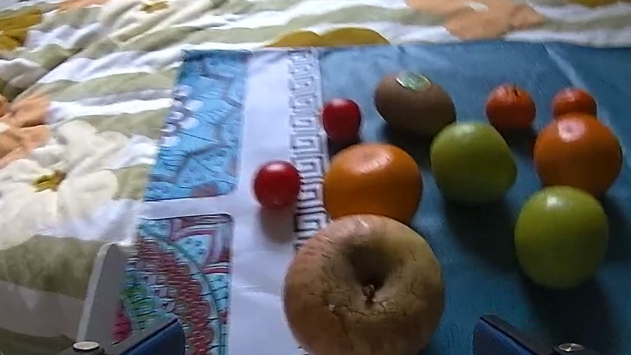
1. Would getting the wrinkled yellow apple to the kiwi involve moving it closer to the camera or farther from the camera?
1. closer 2. farther
2
2. Does the width of the kiwi fall short of 3.7cm?
1. Yes 2. No
2
3. The kiwi stays where it is. Does the wrinkled yellow apple need to move up or down in the image to get there?
1. down 2. up
2
4. Determine whether the kiwi must move left or right to become horizontally centred in the image.
1. left 2. right
1
